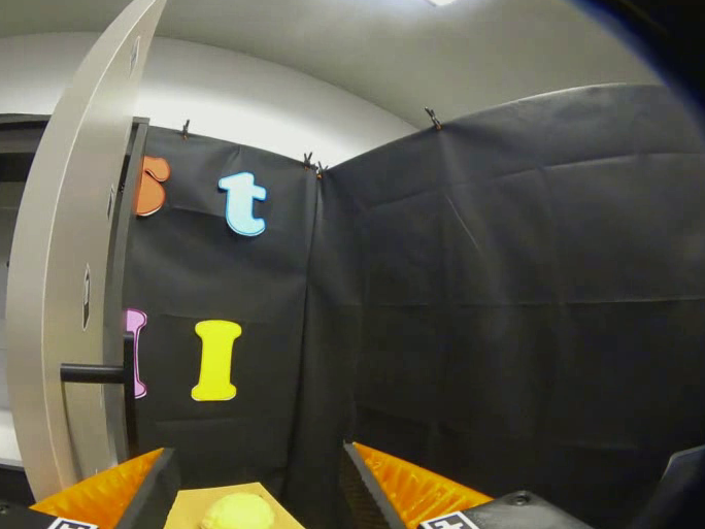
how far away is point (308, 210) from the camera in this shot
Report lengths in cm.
Approx. 136.3 cm.

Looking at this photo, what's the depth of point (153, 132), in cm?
Approx. 94.6 cm.

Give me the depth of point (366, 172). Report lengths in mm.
Approx. 1208 mm.

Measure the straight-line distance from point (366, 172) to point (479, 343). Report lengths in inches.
Approx. 30.8 in.

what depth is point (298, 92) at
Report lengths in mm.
Approx. 1647 mm.

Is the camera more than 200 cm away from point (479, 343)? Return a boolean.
False

